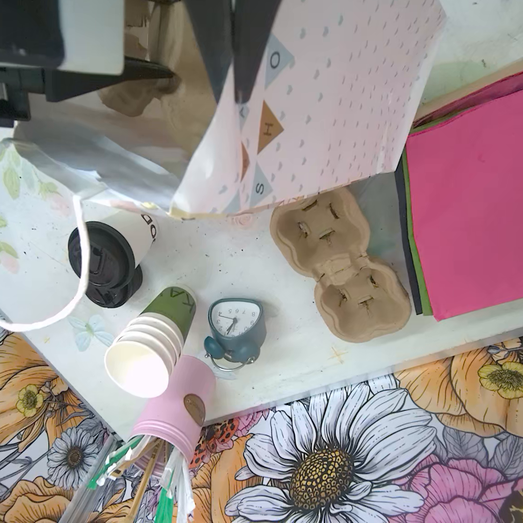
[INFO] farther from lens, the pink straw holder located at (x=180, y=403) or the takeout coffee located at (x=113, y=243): pink straw holder
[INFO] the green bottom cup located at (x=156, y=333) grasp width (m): 0.08
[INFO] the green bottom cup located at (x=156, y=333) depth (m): 0.40
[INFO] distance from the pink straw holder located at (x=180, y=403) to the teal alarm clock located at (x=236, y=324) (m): 0.16
